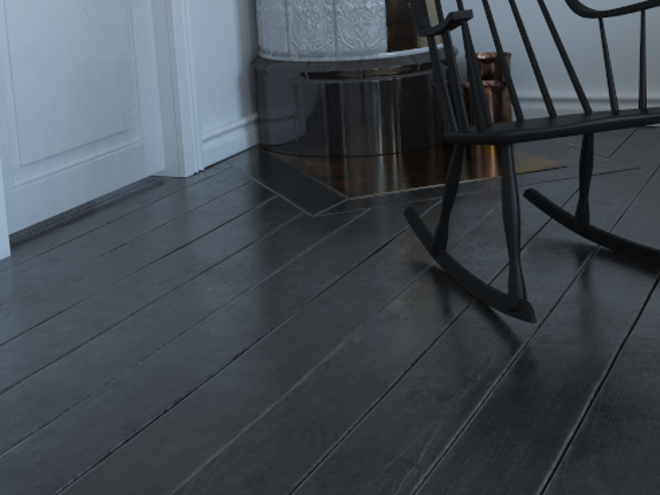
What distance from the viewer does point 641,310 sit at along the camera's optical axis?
254 cm

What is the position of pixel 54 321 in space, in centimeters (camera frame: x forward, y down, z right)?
(263, 16, -61)

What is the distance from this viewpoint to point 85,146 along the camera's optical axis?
3573 millimetres

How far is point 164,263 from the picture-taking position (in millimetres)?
3013

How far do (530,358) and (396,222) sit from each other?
104 cm

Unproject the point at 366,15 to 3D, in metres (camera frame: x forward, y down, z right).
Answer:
(4.01, -0.79, 0.13)

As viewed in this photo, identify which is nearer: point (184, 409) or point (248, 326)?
point (184, 409)

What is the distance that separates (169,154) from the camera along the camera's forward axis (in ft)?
13.0

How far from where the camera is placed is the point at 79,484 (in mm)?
1889

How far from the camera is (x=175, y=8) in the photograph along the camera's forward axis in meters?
3.82

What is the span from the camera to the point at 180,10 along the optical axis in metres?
3.85

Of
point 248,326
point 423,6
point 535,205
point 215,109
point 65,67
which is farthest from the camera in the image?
point 215,109

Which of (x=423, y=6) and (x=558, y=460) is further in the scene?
(x=423, y=6)

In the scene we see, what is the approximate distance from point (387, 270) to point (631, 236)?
64 centimetres

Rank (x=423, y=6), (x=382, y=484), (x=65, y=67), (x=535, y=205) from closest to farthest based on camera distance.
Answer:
(x=382, y=484) → (x=423, y=6) → (x=535, y=205) → (x=65, y=67)

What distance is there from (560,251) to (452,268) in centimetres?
33

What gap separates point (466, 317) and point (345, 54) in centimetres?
174

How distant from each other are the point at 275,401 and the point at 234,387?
0.36 ft

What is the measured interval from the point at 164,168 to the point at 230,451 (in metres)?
2.13

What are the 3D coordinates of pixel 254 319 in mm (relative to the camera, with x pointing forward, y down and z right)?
(2574, 154, -164)

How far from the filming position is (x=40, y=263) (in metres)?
3.07

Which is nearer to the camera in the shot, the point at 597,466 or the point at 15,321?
the point at 597,466

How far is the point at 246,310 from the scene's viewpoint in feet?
8.64
